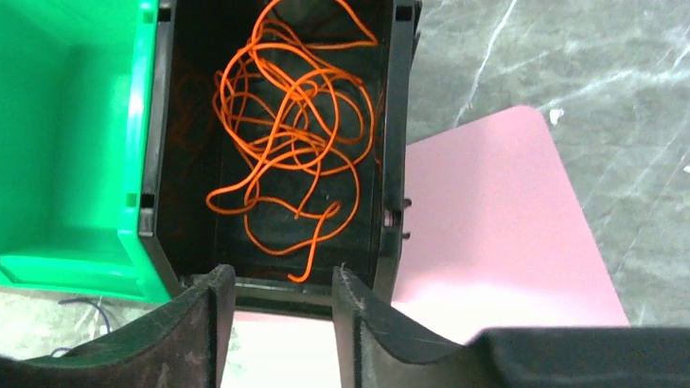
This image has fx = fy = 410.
sideways move to the black bin near (x=192, y=165) (centimeters; count right as positive) = -5
the green bin near (x=36, y=169) lateral side vs the fingertips = left
TCP advance needed to reach the green bin near (x=36, y=169) (centimeters) = 12
the black bin near (x=192, y=165) camera depth (centimeters) = 22
